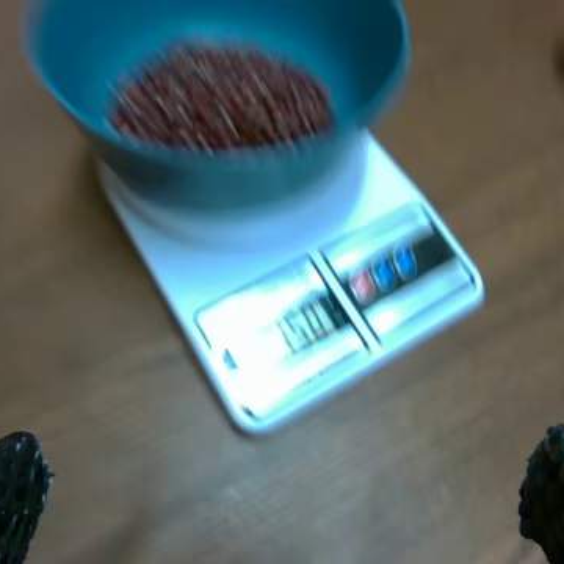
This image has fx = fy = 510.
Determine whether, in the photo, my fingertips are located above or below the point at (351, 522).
Above.
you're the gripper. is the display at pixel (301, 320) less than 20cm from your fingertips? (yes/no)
Yes.
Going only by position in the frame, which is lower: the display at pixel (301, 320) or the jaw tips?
The jaw tips.
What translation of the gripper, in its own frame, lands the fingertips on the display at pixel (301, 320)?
Right: 0.4cm, down: 5.5cm, forward: 14.8cm.
